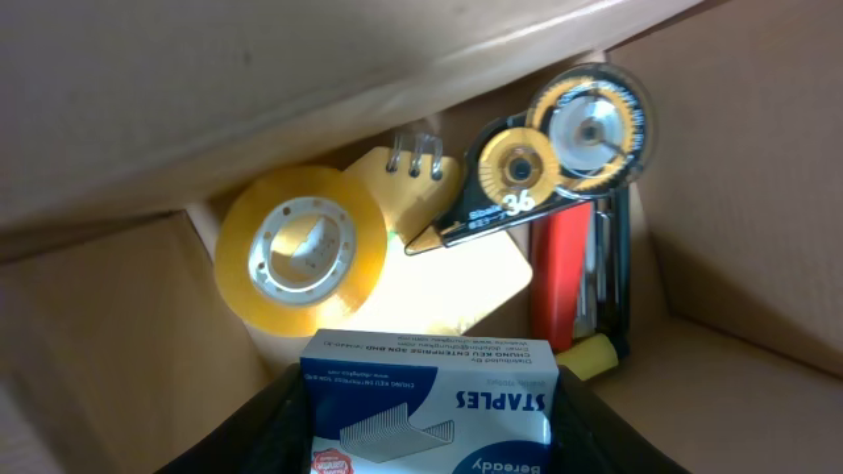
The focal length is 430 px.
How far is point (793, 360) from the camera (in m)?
0.159
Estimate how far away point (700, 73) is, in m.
0.143
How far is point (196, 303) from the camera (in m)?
0.135
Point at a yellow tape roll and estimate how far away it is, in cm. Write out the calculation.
Pixel: (303, 235)
Endpoints: (216, 251), (385, 251)
Apparent span = 385 − 216 = 169 px
Real span ≈ 5.4 cm
Depth = focal length × real span ÷ apparent span = 430 × 5.4 ÷ 169 = 13.7 cm
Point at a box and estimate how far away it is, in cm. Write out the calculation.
Pixel: (431, 403)
Endpoints: (310, 401), (551, 401)
Apparent span = 551 − 310 = 241 px
Real span ≈ 4.7 cm
Depth = focal length × real span ÷ apparent span = 430 × 4.7 ÷ 241 = 8.4 cm
